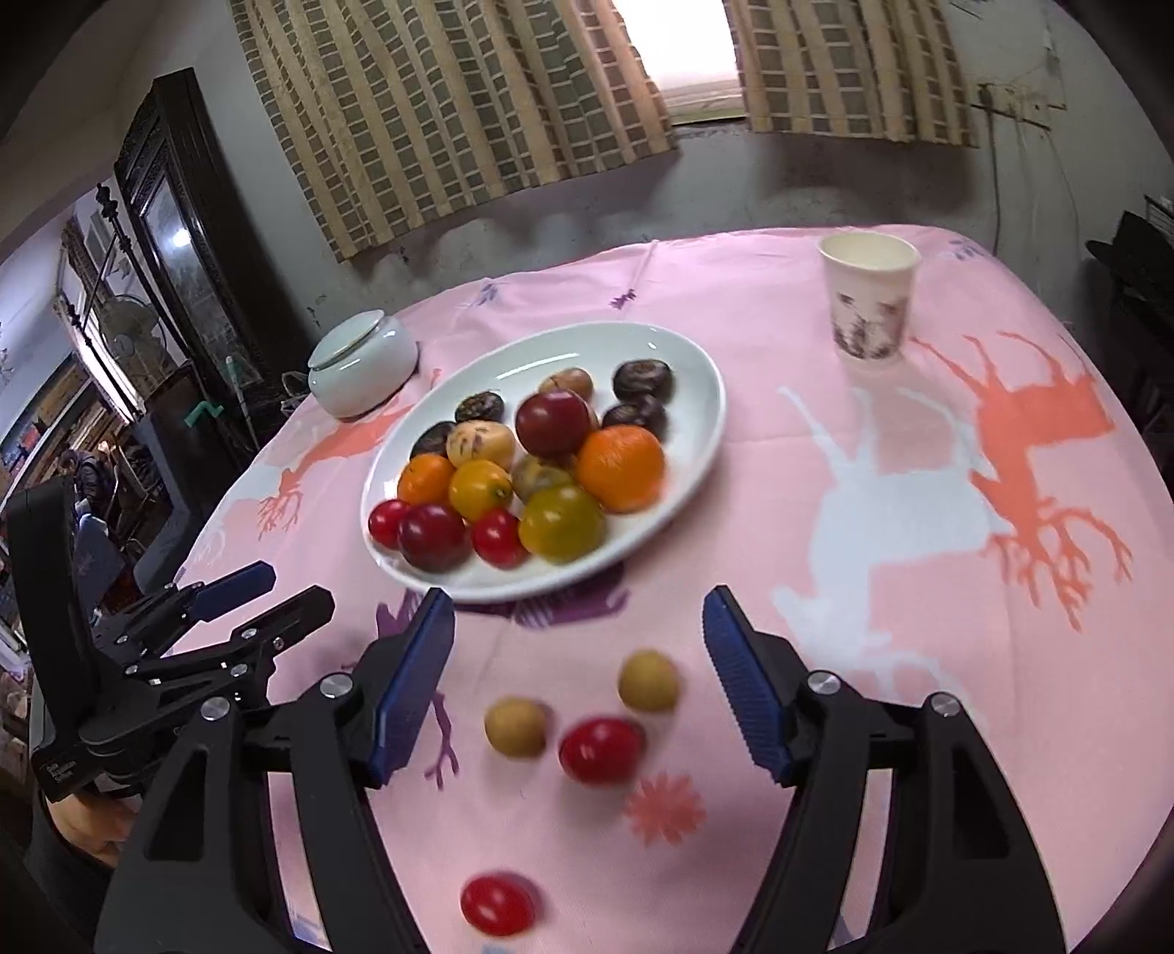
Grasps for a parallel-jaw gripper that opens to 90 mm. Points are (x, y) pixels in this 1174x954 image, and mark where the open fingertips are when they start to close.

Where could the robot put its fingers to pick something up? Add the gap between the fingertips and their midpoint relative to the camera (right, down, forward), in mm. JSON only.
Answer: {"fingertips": [[501, 778], [543, 685]], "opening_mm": 49, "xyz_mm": [-26, 113, 179]}

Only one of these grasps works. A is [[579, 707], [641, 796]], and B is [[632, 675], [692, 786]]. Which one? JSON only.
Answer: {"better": "A", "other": "slips"}

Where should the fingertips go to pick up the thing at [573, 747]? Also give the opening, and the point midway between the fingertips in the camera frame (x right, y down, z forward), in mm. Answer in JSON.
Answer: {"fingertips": [[601, 707], [608, 801]], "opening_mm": 42, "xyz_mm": [10, 113, 161]}

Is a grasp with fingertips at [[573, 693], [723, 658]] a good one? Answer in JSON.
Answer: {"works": true}

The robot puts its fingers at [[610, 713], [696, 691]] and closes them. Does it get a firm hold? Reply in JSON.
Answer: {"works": false, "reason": "slips"}

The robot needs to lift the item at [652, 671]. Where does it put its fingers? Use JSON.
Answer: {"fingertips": [[585, 680], [718, 685]]}

